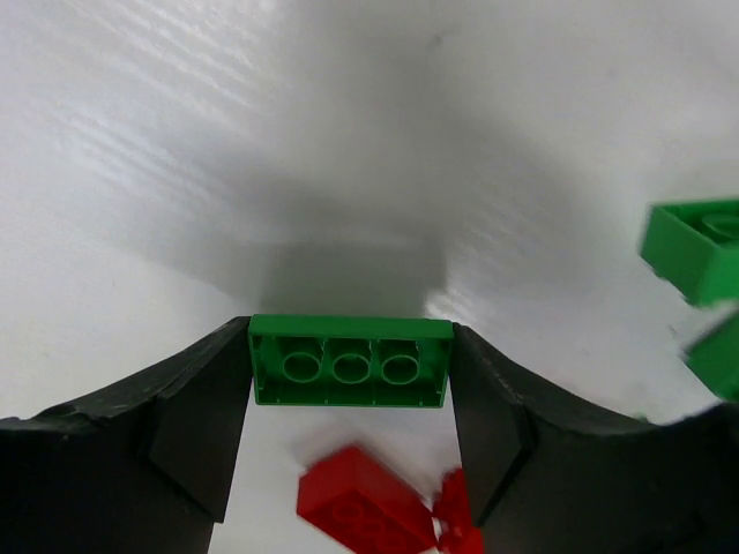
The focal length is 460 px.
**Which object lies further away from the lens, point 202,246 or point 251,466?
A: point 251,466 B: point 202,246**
A

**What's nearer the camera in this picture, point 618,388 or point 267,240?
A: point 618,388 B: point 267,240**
B

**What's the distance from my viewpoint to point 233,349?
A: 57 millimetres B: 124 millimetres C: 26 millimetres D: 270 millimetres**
B

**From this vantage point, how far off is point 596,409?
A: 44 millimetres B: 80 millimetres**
B

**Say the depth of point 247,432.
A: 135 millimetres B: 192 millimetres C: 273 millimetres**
B

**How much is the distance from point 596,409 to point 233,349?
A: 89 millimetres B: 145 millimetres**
A

